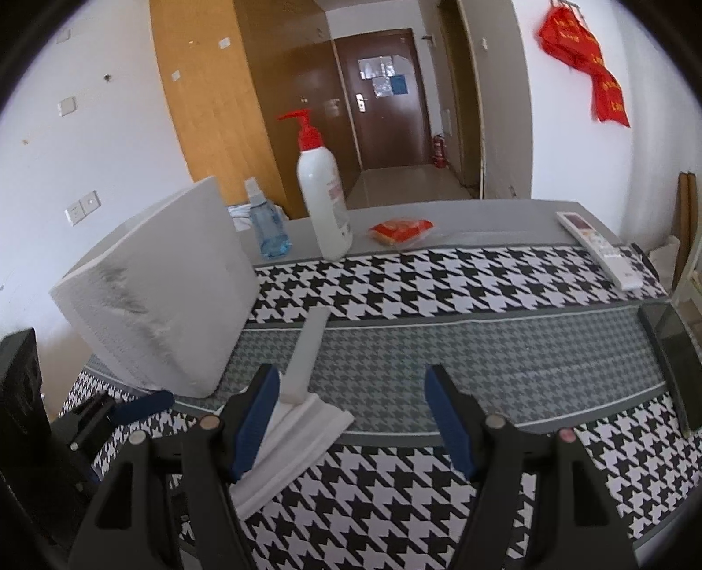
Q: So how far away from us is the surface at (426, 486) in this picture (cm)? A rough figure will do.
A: 13 cm
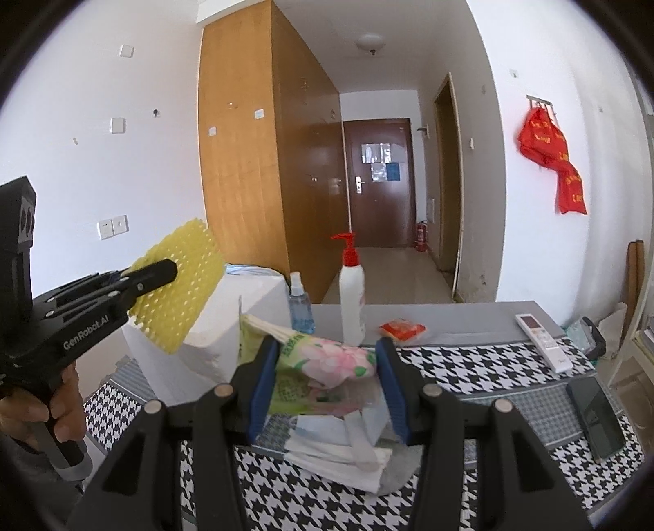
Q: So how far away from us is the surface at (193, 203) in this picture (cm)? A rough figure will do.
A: 141 cm
